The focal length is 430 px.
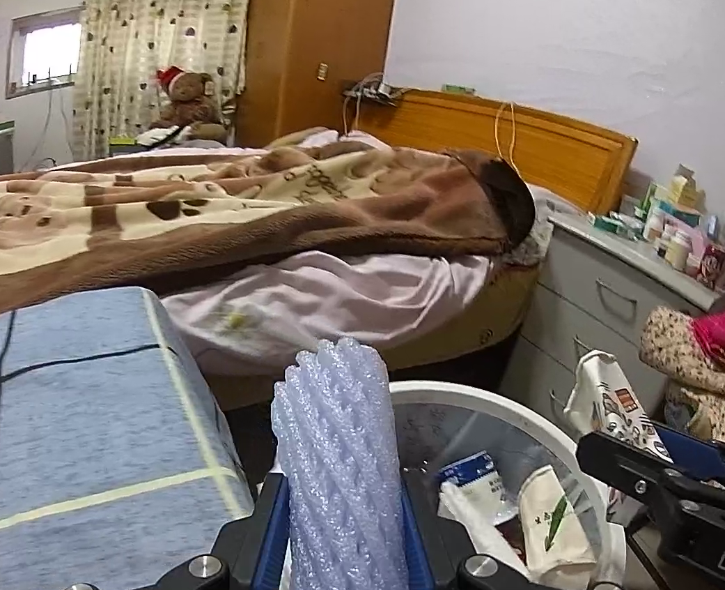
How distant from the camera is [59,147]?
78.13 inches

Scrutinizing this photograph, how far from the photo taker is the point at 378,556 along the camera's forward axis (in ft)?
0.32

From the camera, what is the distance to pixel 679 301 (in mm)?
620

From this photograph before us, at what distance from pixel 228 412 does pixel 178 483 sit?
41.2 cm

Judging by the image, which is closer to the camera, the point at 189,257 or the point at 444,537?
the point at 444,537

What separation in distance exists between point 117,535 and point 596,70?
156.9 centimetres

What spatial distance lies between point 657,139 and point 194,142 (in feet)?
7.09

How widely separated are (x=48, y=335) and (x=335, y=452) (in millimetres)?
361

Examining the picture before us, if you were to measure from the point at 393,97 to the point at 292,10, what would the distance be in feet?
2.15

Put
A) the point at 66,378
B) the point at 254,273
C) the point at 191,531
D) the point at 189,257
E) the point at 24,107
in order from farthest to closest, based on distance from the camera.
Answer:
the point at 24,107
the point at 254,273
the point at 189,257
the point at 66,378
the point at 191,531

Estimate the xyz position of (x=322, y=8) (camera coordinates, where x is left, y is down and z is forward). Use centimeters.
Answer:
(17.4, -141.7, 175.0)

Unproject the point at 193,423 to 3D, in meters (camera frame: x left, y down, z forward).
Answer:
(0.117, 0.085, 0.269)

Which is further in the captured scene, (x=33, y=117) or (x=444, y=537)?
(x=33, y=117)

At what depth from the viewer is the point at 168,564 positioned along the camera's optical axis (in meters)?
0.17

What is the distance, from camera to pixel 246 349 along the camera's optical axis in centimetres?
56.9

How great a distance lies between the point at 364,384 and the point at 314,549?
58 millimetres

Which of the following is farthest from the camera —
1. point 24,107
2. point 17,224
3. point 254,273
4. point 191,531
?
point 24,107

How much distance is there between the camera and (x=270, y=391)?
65.9cm

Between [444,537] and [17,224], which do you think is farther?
[17,224]

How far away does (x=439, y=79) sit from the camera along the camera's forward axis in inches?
67.97

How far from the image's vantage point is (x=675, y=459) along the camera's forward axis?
15.7 cm

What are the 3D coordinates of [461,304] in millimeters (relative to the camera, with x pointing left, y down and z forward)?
(-180, 14, 769)

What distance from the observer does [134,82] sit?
2.06 m
